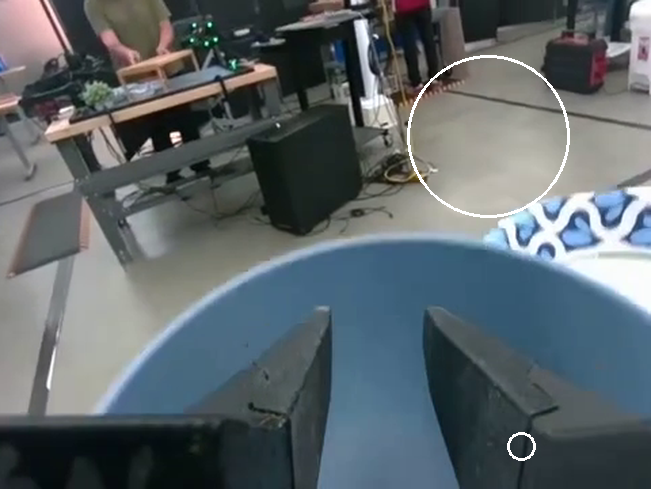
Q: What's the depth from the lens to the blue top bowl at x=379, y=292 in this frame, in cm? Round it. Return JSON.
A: {"answer_cm": 16}
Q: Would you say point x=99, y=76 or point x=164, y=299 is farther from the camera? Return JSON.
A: {"answer": "point x=99, y=76"}
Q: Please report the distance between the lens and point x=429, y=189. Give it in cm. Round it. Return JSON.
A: {"answer_cm": 261}
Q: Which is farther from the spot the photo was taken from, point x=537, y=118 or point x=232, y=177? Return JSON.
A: {"answer": "point x=537, y=118"}
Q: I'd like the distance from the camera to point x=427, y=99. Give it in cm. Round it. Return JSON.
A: {"answer_cm": 411}
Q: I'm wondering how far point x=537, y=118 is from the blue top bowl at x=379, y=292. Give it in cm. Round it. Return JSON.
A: {"answer_cm": 353}
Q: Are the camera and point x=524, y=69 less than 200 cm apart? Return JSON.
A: {"answer": false}
